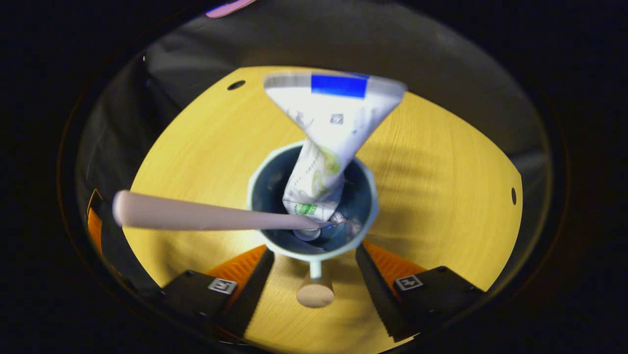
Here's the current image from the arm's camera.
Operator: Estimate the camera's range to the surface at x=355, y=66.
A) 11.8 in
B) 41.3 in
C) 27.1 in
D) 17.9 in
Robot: A
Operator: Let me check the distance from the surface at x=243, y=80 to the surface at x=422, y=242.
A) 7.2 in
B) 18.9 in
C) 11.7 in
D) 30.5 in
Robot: D
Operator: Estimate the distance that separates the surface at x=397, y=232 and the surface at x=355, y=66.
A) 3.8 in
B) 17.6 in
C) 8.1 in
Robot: B
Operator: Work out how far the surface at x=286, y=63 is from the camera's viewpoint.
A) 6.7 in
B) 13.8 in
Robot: B
